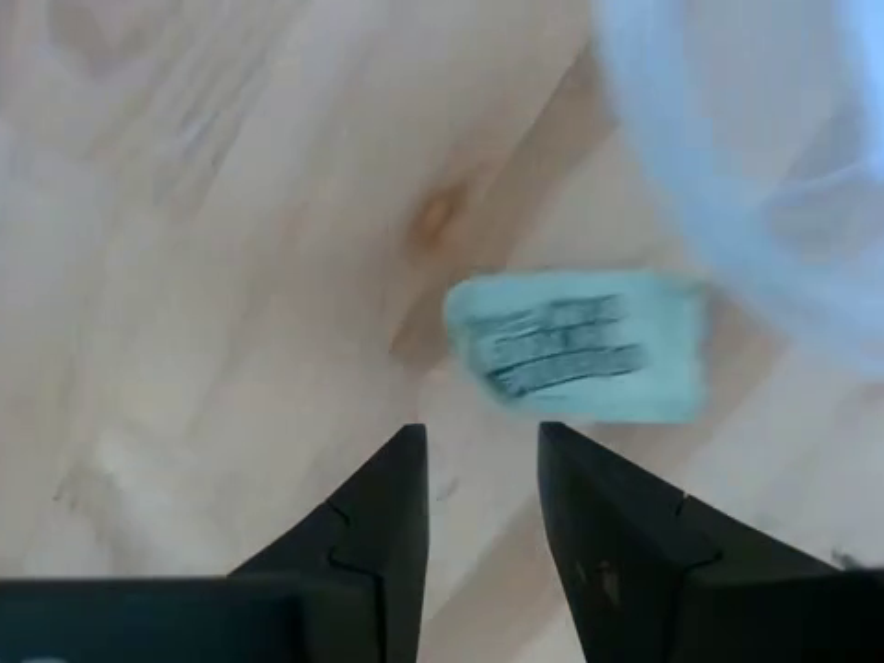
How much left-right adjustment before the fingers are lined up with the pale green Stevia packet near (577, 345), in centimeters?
Right 2.1 cm
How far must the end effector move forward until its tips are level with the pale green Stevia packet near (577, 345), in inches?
0.7 in
